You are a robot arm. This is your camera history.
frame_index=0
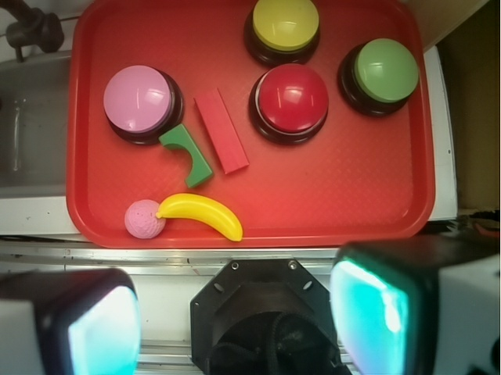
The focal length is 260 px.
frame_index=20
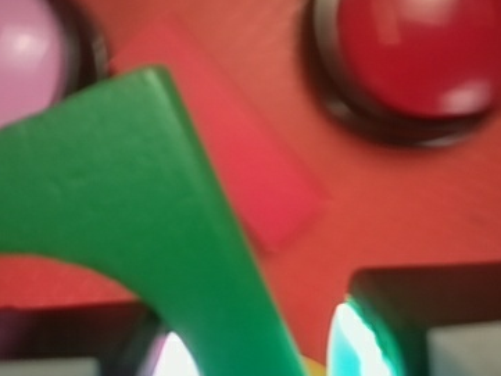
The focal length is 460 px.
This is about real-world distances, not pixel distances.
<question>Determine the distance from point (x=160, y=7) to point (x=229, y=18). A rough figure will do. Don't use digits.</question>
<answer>Twenty-seven millimetres</answer>
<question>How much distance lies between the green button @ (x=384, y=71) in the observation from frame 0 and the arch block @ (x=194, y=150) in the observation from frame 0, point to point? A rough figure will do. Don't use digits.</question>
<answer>Two hundred nineteen millimetres</answer>
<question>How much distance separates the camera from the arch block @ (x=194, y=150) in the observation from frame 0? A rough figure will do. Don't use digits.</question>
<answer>Two hundred sixty-one millimetres</answer>
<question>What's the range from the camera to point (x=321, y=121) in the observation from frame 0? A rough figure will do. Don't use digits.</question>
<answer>Two hundred seventy-two millimetres</answer>
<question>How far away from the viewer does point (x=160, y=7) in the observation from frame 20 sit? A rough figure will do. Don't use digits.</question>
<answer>One hundred seventy-one millimetres</answer>
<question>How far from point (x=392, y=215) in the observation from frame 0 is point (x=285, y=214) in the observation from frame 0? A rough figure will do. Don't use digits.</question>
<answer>One hundred twenty-five millimetres</answer>
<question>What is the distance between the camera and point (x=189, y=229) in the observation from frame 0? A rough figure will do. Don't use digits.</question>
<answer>Two hundred eighty-five millimetres</answer>
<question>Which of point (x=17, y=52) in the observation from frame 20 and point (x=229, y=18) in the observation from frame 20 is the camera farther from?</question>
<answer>Point (x=229, y=18) in the observation from frame 20</answer>
